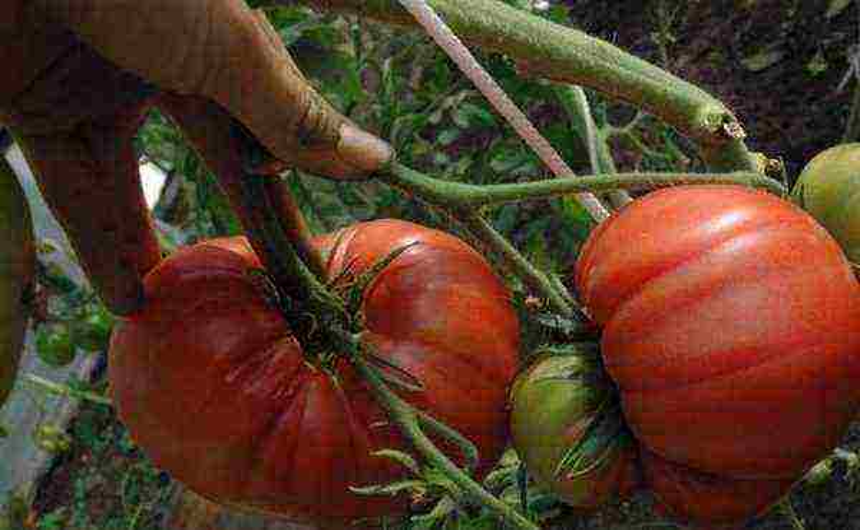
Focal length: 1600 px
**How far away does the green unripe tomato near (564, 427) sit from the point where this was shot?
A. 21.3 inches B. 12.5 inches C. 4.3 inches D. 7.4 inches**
A.

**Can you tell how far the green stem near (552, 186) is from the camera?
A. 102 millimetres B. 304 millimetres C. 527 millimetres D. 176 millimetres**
C.

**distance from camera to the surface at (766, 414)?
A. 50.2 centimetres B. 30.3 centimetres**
A.

